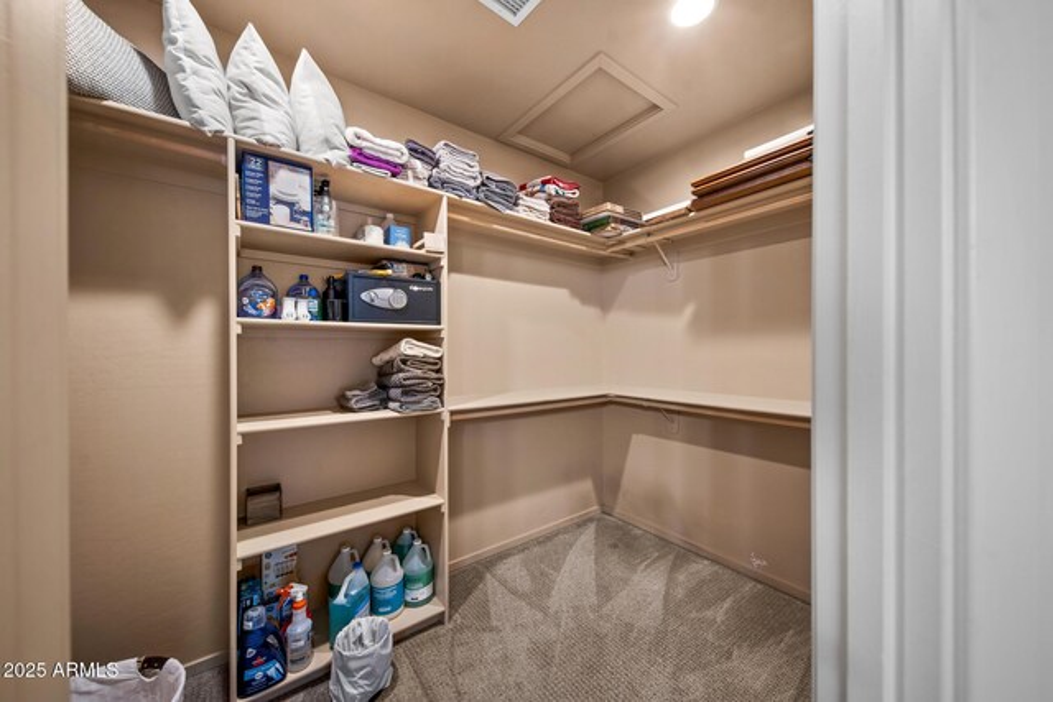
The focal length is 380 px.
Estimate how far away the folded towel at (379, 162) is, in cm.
152.2
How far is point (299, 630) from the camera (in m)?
1.378
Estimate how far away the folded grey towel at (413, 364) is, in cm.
163.4
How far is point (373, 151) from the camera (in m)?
1.518
